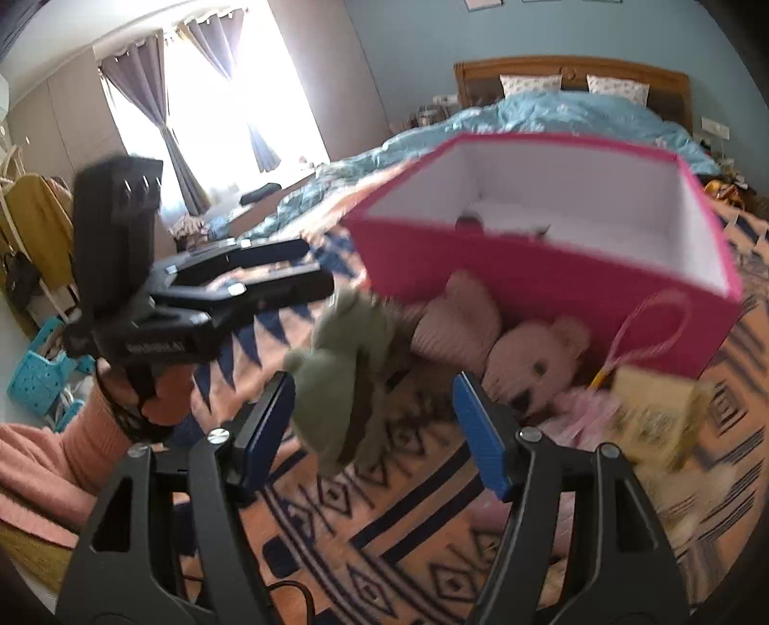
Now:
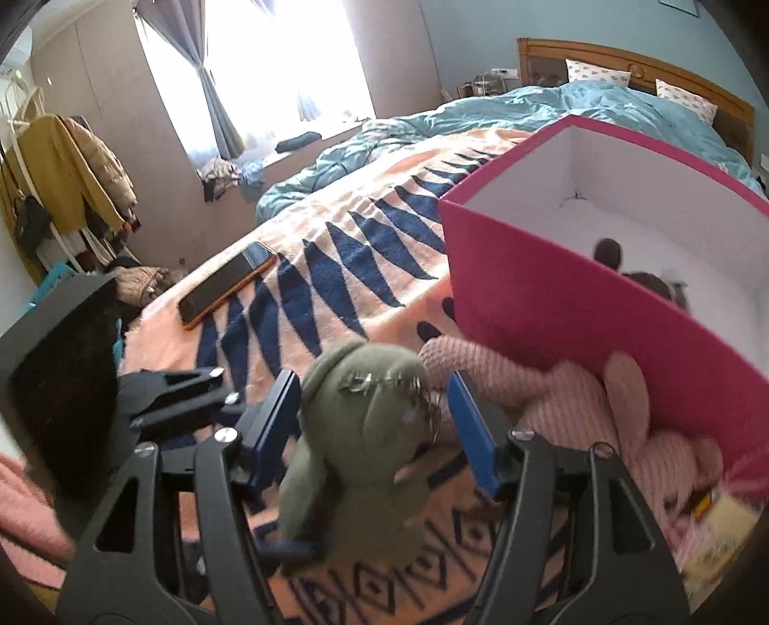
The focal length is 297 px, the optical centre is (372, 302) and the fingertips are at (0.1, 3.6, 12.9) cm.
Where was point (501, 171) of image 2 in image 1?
[394, 188]
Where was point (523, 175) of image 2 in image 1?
[420, 188]
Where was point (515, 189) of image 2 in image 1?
[414, 200]
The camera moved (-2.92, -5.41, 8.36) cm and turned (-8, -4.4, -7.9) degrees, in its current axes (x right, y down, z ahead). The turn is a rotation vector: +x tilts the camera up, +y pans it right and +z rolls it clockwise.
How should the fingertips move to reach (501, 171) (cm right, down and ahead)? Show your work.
Match in image 1: (394, 188)
Lens distortion: too large to triangulate
Depth ≈ 16.8 cm
Right of the camera ≈ 8.5 cm
Down from the camera ≈ -8.6 cm
Offset = (right, down, depth) - fingertips = (8.5, -8.6, 16.8) - (0.1, 3.6, 12.9) = (8.4, -12.2, 3.9) cm
Between the fingers? no
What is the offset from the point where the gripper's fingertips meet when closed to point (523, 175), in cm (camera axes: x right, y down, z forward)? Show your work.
Match in image 1: (420, 188)
Lens distortion: too large to triangulate
Depth ≈ 18.7 cm
Right of the camera ≈ 11.3 cm
Down from the camera ≈ -9.5 cm
Offset = (right, down, depth) - fingertips = (11.3, -9.5, 18.7) - (0.1, 3.6, 12.9) = (11.2, -13.1, 5.8) cm
Between the fingers? no
